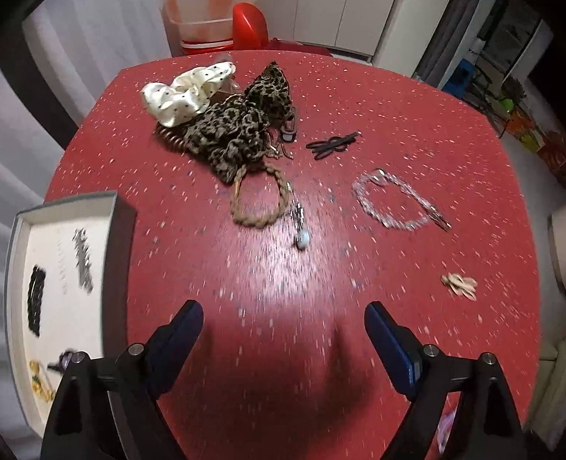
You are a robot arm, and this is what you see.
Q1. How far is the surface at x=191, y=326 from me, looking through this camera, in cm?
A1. 9.8 cm

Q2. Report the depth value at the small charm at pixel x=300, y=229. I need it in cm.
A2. 17.5 cm

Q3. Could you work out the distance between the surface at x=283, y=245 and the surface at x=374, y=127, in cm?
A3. 17.9 cm

